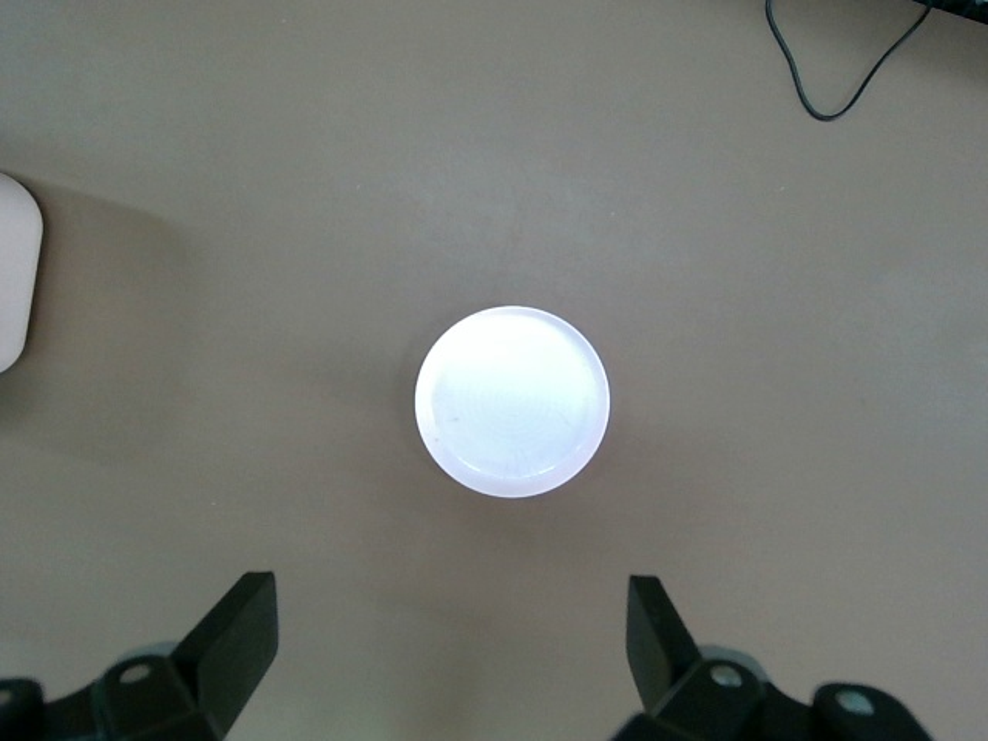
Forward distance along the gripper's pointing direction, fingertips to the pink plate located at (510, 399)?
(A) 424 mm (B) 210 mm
A
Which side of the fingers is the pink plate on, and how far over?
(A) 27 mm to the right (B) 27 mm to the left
A
